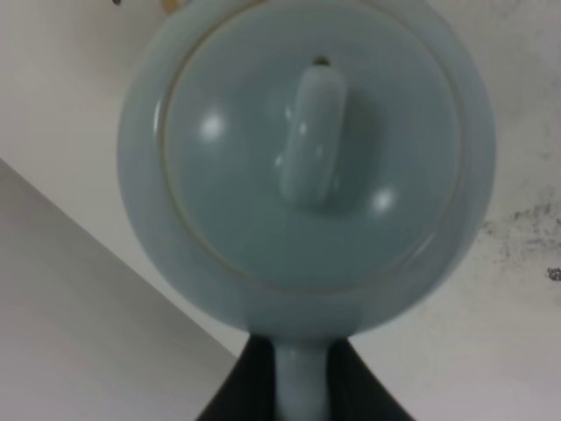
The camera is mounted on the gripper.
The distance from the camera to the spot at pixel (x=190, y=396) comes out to 18.6 in.
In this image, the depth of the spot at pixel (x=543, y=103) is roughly 7.7 in.
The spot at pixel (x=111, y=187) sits 14.1 in from the camera.
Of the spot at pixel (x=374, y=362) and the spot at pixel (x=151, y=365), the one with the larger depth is the spot at pixel (x=151, y=365).
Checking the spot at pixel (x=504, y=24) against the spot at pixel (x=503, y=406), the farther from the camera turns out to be the spot at pixel (x=503, y=406).
